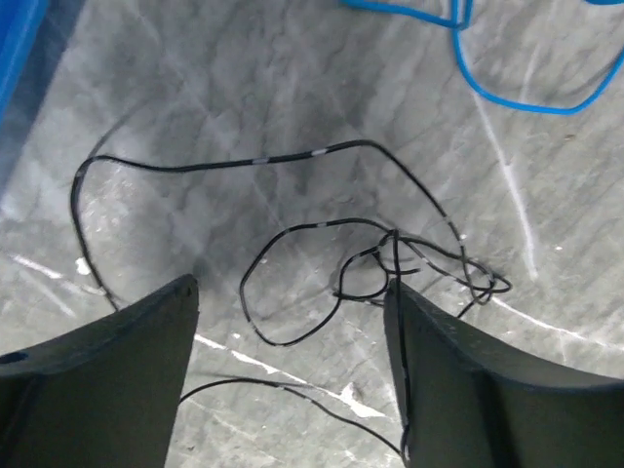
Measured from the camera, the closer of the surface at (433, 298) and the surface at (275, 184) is the surface at (275, 184).
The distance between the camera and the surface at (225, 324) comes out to 0.16 m.
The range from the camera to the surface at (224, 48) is 0.12 m.
